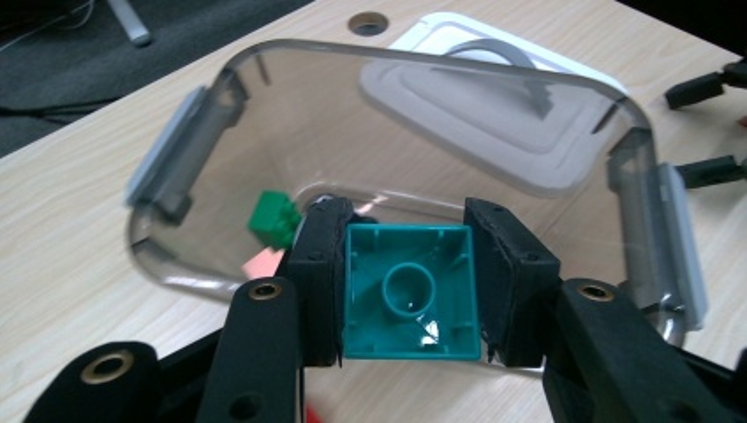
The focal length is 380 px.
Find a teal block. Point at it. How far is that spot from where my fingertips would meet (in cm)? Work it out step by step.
Where the fingertips would meet: pixel (405, 236), depth ≈ 11.4 cm
Teal block: pixel (411, 291), depth ≈ 9.3 cm
Forward = object depth − fingertip depth = 9.3 − 11.4 = -2.1 cm
Right of the fingertips ≈ 0.0 cm
Down from the fingertips ≈ 1.2 cm
Total distance = √(forward² + right² + down²) = √((-2.1)² + 0.0² + 1.2²) = 2.4 cm
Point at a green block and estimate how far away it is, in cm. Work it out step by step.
Location: (275, 217)
Opposite edges: (266, 243), (285, 194)
Size in the image = √((285 − 266)² + (243 − 194)²) = 53 px
True size ≈ 3.7 cm
Distance from the camera = focal length × true size ÷ size in the image = 380 × 3.7 ÷ 53 = 26.5 cm
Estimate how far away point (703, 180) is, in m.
0.303
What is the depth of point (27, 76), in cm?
139.4
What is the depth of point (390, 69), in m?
0.235
